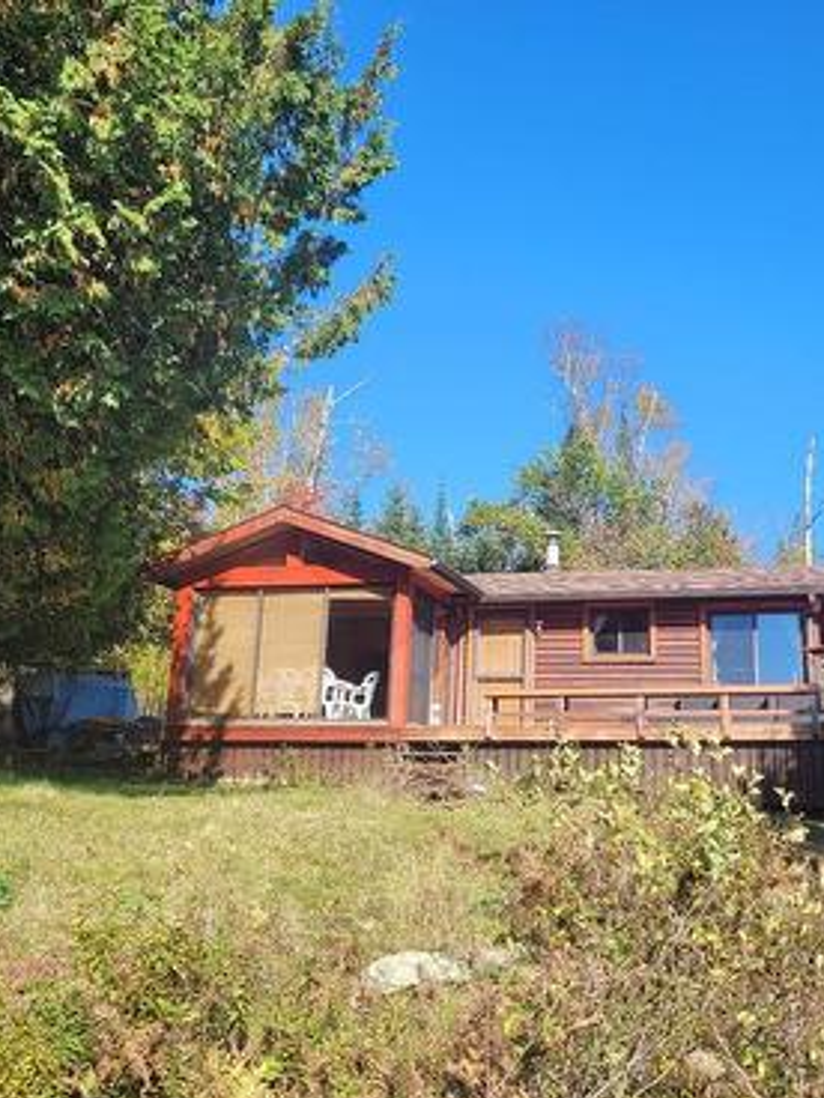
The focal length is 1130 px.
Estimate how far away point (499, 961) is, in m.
6.703
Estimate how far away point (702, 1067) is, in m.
4.754
